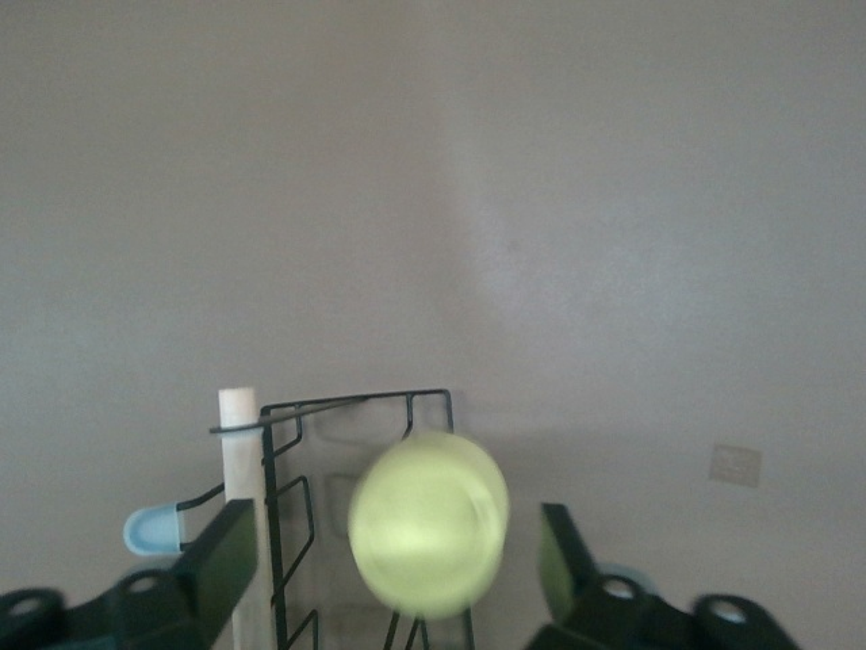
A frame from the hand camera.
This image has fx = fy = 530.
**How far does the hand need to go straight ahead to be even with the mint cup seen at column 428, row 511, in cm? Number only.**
3.9

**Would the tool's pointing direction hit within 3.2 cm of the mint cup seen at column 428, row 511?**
yep

